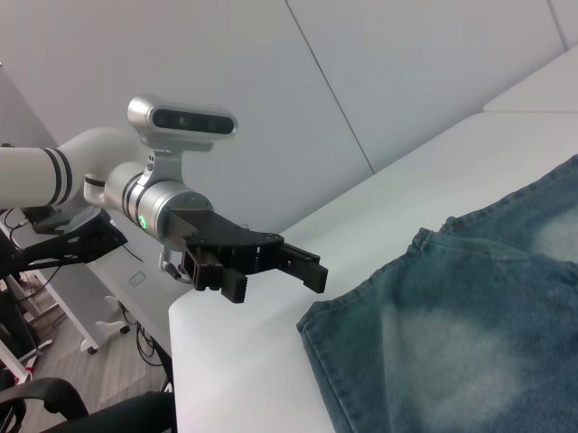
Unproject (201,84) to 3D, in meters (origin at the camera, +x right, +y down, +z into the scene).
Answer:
(-0.137, -0.197, 0.808)

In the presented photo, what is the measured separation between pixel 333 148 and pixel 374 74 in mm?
132

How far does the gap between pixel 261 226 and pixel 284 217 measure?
0.132ft

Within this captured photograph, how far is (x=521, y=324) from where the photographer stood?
414 millimetres

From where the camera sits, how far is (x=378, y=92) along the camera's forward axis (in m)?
0.881

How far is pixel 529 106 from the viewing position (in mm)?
799

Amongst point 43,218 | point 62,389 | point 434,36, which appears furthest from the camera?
point 43,218

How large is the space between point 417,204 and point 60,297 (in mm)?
2763

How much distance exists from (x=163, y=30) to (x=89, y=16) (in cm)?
9.6

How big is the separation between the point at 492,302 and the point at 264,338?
255mm

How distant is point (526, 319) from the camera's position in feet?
1.358

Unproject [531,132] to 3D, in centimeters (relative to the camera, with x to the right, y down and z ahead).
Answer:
(30.6, -11.1, 71.3)

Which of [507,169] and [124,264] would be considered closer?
[507,169]

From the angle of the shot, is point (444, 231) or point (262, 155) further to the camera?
point (262, 155)

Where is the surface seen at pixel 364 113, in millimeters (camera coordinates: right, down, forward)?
(112, -169, 885)

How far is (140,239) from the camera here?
2.766ft

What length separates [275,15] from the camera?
31.81 inches

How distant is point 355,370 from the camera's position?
47.6cm

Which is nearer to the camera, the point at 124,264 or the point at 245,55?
the point at 245,55

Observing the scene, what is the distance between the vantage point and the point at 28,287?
3982mm

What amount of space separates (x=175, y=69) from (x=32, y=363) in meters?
3.324

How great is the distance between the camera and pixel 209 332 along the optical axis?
68.9 cm

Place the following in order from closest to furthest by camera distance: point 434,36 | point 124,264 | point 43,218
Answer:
1. point 434,36
2. point 124,264
3. point 43,218
